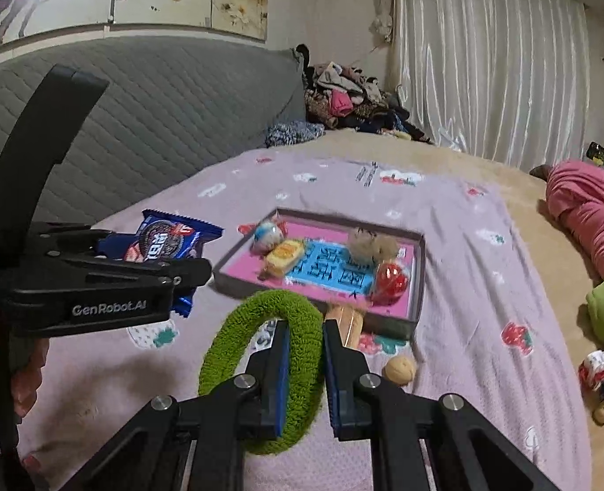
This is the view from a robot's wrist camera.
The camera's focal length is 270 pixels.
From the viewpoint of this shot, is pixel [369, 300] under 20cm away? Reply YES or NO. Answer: NO.
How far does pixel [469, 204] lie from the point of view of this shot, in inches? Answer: 25.5in.
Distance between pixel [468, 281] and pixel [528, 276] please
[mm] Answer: 158mm.
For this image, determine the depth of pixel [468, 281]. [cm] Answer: 39.4cm.
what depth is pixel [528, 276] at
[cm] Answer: 38.8cm.
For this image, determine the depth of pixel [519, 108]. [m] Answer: 1.708m.
